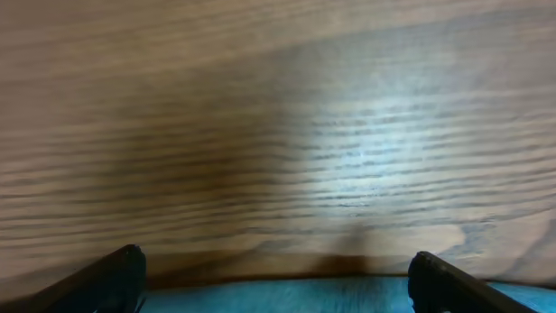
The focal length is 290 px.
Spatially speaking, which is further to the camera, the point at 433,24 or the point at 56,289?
the point at 433,24

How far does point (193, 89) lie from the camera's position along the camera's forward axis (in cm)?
13.0

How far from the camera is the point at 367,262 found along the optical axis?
0.415 ft

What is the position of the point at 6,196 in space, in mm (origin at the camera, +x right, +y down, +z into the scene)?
(-126, 19, 136)

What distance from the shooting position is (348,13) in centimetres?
12.6

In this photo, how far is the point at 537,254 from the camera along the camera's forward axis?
123 millimetres

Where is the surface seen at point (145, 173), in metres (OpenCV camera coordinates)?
(-0.059, 0.008, 0.131)

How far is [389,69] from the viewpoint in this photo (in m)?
0.12

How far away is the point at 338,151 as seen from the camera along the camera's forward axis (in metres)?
0.13

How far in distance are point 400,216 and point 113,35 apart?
0.495 ft

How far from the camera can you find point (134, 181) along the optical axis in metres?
0.13

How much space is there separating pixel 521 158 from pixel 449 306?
0.09 metres

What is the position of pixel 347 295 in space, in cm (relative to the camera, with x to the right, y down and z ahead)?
(3.0, 6.0, 12.6)

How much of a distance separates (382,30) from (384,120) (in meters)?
0.04

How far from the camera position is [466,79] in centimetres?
12.4

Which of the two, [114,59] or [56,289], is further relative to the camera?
[114,59]

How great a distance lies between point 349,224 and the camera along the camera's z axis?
127 mm

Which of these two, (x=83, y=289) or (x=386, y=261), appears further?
(x=386, y=261)

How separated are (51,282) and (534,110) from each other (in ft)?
0.75

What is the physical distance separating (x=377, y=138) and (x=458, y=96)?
0.04 metres

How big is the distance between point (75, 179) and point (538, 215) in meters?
0.20
